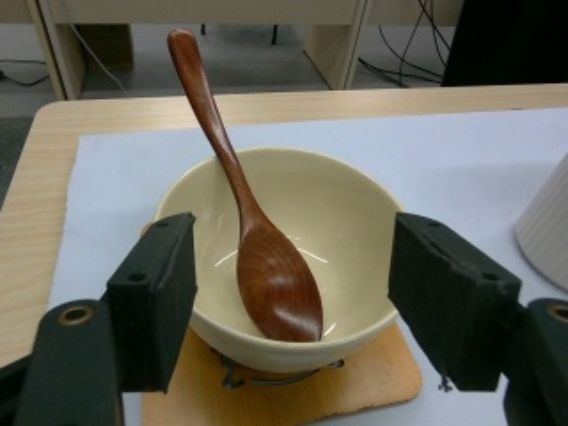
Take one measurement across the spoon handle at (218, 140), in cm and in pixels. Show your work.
True size ≈ 11.1 cm
Edge pixels: (176, 30), (248, 217)
Apparent size = √((248 - 176)² + (217 - 30)²) = 200 px
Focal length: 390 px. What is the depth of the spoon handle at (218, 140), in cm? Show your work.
Distance = focal length × true size / apparent size = 390 × 11.1 / 200 = 21.6 cm
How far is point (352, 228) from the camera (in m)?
0.22
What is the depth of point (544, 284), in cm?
25.1
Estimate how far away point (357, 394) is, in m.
0.19
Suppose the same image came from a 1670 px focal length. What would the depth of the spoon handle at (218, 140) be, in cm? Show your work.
Distance = focal length × true size / apparent size = 1670 × 11.1 / 200 = 92.7 cm
